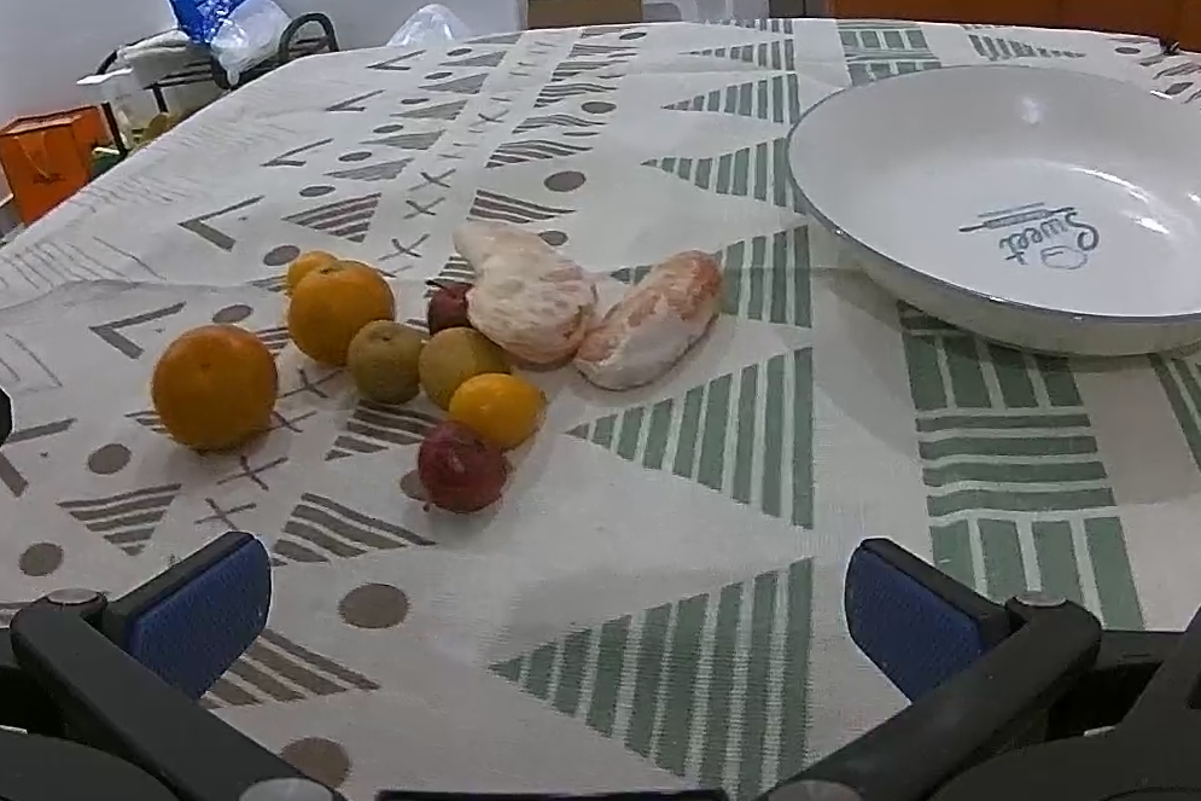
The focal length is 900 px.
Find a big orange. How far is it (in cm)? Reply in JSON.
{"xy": [215, 382], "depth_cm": 27.4}
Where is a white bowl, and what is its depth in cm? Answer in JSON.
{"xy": [1041, 207], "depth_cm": 32.4}
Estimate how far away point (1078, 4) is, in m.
0.713
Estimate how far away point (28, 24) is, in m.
2.225
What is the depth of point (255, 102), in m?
0.630
